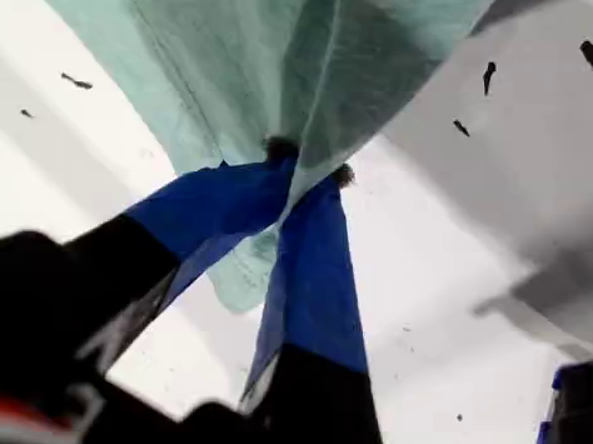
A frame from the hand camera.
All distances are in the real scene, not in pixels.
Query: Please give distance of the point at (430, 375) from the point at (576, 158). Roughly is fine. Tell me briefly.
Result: Just about 125 mm.
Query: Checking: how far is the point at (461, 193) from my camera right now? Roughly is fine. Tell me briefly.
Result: Roughly 189 mm.
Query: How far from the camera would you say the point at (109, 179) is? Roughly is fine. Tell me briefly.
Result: Looks like 235 mm.
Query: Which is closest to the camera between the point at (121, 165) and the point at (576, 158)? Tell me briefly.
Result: Going with the point at (576, 158).
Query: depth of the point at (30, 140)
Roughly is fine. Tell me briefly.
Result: Around 233 mm.
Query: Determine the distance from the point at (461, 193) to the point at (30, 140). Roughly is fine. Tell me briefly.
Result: 160 mm or so.
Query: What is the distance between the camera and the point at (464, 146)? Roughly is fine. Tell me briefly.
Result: Approximately 176 mm.
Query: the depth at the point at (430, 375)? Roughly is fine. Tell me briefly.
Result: I'd estimate 261 mm.
